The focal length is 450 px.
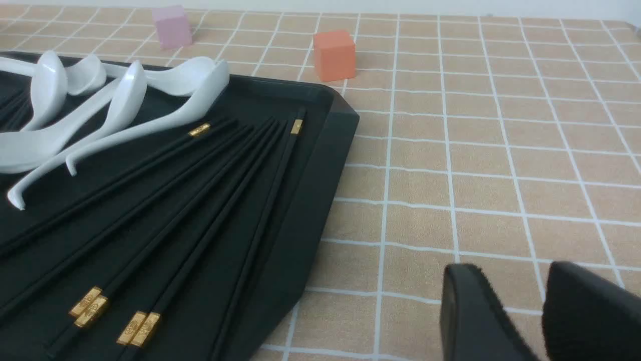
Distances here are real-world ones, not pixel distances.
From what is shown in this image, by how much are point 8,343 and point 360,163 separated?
339mm

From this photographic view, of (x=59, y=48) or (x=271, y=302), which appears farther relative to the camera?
(x=59, y=48)

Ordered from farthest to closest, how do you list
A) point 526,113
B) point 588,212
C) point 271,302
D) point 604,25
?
point 604,25 > point 526,113 > point 588,212 > point 271,302

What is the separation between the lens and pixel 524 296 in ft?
0.94

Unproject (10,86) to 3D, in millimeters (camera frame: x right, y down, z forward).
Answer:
(-342, -109, 487)

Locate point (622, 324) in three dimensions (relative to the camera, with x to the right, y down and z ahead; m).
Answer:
(0.059, 0.027, 0.091)

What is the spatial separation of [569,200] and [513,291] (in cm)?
10.6

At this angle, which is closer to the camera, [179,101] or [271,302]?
[271,302]

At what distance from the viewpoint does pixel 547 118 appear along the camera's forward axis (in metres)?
0.43

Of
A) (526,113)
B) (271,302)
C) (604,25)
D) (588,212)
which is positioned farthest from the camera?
(604,25)

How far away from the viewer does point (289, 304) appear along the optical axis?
0.889ft

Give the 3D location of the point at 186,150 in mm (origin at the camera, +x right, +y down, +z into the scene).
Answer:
(-126, -34, 401)

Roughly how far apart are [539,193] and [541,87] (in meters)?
0.17

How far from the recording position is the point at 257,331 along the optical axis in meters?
0.26

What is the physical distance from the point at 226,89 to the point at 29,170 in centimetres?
19.3

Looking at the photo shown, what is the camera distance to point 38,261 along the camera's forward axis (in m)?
0.32

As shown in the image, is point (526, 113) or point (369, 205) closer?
point (369, 205)

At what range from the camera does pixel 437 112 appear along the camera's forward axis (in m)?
0.45

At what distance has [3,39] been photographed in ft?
2.05

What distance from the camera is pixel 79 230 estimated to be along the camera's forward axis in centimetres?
33.6

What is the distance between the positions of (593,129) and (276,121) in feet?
0.96

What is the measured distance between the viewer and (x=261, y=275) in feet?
0.94

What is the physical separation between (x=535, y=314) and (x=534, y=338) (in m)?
0.02
